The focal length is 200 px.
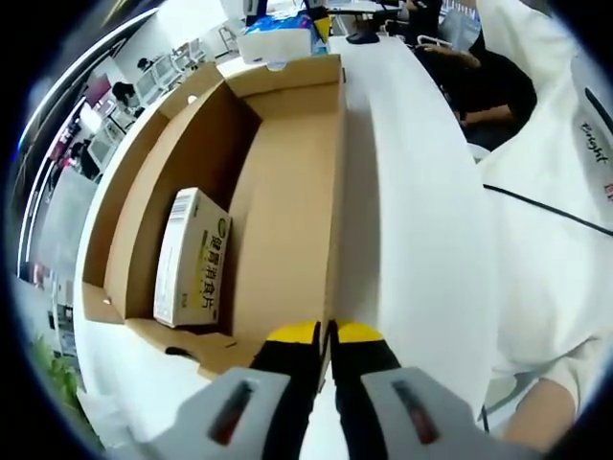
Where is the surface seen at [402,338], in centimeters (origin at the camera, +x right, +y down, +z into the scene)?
(7.0, 9.0, 14.5)

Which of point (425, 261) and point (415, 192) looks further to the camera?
point (415, 192)

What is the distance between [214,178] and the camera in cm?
20.5

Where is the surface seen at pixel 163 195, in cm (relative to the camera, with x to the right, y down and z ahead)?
(-13.9, -3.3, 13.8)

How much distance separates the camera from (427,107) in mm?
233

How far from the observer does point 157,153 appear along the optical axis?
17.1 cm

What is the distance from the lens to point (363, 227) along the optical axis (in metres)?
0.185

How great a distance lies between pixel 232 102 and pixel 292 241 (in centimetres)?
20.3

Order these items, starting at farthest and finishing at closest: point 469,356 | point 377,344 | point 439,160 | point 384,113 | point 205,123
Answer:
point 384,113 → point 439,160 → point 205,123 → point 469,356 → point 377,344

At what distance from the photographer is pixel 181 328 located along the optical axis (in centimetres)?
12.4

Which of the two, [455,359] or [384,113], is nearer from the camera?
[455,359]

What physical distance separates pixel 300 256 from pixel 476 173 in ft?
0.745

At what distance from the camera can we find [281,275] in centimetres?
17.7

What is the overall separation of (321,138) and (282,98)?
8.2 centimetres

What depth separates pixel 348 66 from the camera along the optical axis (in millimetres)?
307

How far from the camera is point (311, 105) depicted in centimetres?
23.3

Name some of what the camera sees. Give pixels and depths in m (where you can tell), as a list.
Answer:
- tissue pack (278, 43)
- open cardboard shoe box (287, 192): 0.206 m

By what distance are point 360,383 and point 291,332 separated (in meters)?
0.045
